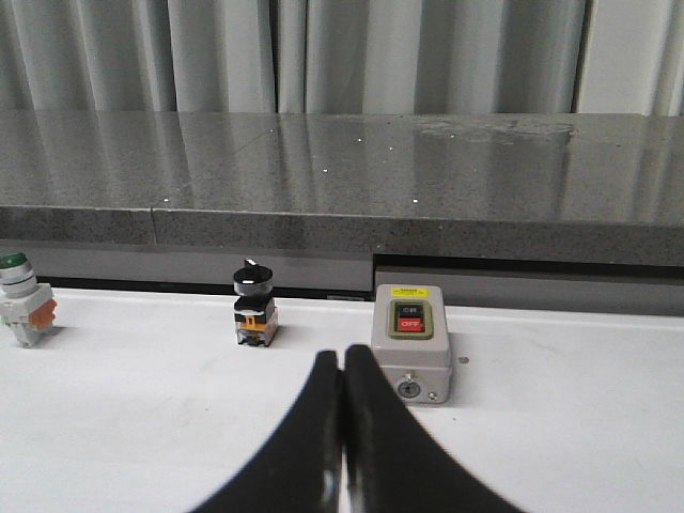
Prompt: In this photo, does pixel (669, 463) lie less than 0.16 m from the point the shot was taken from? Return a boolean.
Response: False

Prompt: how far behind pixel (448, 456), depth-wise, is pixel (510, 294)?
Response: Around 0.449 m.

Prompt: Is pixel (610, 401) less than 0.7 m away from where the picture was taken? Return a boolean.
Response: True

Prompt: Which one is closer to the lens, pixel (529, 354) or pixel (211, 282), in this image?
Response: Pixel (529, 354).

